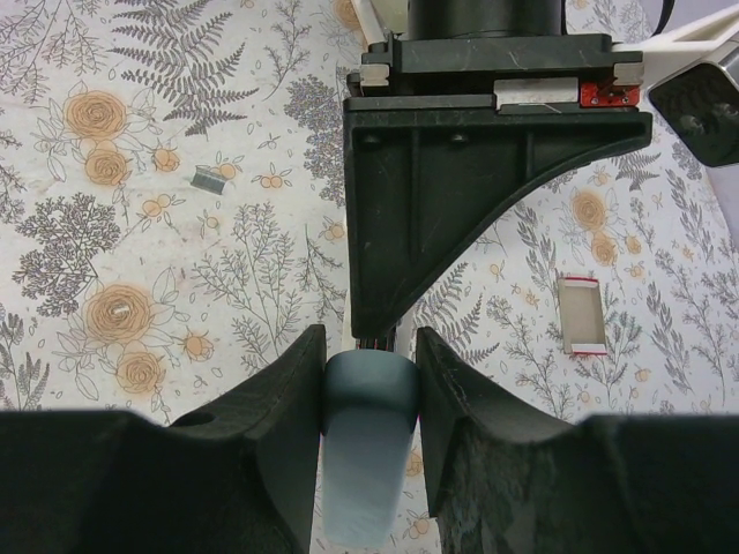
Between the point at 87,201 and the point at 695,197, the one more in the foreground is the point at 87,201.
The point at 114,94 lies at roughly 33.1 cm from the camera.
The vector from the point at 114,94 to the point at 36,334 has a length of 18.0 cm.
From the viewpoint of this photo, the point at 311,417 is 11.1 cm away.
The point at 240,290 and the point at 311,417 sit about 23.0 cm from each other.
The real-world distance between the point at 87,201 and the point at 695,197 is approximately 57.2 cm.
The point at 674,223 sits 46.5 cm from the camera.
Seen from the camera, the point at 36,334 lies at a depth of 28.3 cm.
